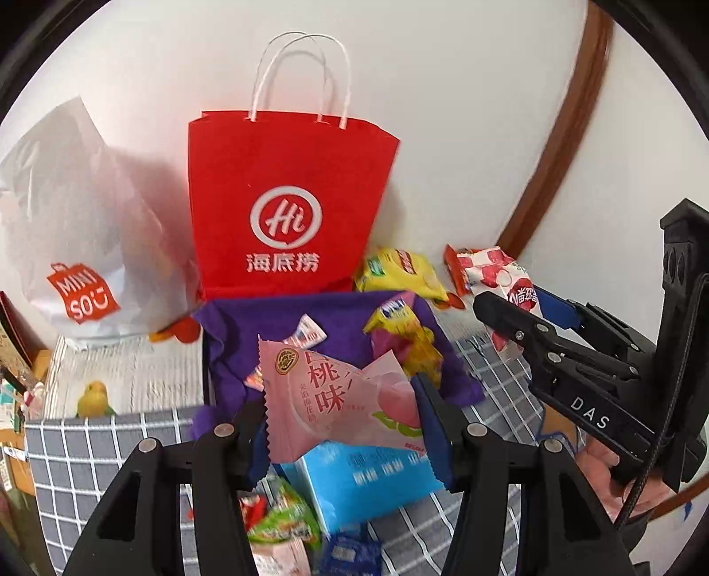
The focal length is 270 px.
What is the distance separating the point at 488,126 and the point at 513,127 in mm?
74

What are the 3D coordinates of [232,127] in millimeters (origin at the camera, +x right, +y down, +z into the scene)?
(-111, -173, 201)

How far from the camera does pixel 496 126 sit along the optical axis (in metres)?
0.38

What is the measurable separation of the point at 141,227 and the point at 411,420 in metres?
0.33

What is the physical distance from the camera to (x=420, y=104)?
1.083 feet

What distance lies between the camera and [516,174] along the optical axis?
488 mm

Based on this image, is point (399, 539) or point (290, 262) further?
point (290, 262)

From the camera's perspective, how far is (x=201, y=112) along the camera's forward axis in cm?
24.2

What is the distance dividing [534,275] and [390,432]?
689 millimetres

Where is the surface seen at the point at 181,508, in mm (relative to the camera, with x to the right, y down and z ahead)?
(-170, 203, 180)

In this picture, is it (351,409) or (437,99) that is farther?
(437,99)

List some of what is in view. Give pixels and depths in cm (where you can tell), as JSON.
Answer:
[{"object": "pink peach snack packet", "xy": [328, 398]}, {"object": "purple cloth bin", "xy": [336, 319], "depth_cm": 40.7}, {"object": "red paper bag", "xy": [287, 200], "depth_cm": 28.4}, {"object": "white MINISO plastic bag", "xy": [83, 231]}, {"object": "blue box", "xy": [364, 478], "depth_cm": 20.9}]

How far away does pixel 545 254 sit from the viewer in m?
0.54

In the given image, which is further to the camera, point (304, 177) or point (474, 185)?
point (474, 185)

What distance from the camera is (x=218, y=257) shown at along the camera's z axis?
310mm

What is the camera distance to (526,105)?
0.35 metres

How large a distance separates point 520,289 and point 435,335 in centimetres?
26.2

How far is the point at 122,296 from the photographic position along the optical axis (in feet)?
0.77
